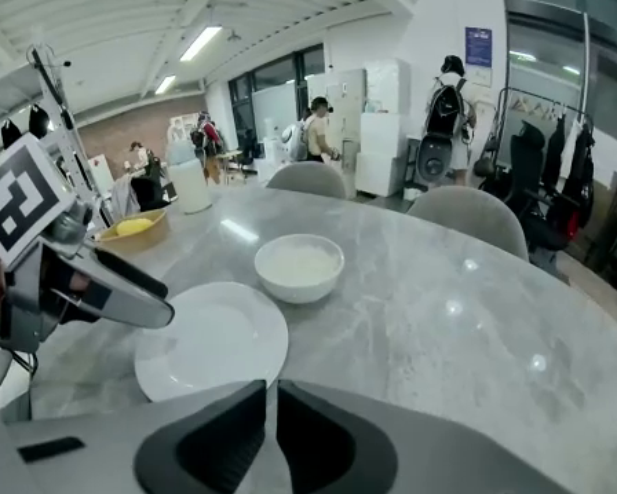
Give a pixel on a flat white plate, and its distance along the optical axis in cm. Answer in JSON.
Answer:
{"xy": [215, 339], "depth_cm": 18.6}

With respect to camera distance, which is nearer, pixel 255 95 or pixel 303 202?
pixel 303 202

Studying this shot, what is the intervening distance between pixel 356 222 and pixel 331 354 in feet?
0.934

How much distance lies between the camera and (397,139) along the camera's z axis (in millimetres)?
2347

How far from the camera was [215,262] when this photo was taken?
1.030 feet

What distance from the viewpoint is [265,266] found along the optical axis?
0.779 feet

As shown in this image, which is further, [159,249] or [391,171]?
[391,171]

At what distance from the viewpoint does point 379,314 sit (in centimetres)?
22.3

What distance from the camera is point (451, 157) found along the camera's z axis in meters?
1.734

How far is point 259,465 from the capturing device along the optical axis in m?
0.098

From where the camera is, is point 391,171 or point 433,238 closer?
point 433,238

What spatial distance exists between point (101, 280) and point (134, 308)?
0.036 m

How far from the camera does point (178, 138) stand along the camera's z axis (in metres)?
0.431

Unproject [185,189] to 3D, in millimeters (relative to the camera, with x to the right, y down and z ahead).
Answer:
(-310, -159, 475)

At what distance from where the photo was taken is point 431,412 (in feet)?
0.430

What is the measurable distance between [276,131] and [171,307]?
478.4 cm

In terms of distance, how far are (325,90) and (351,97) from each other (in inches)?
16.42

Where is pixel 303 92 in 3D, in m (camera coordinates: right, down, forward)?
(-0.008, -2.865, 3.499)
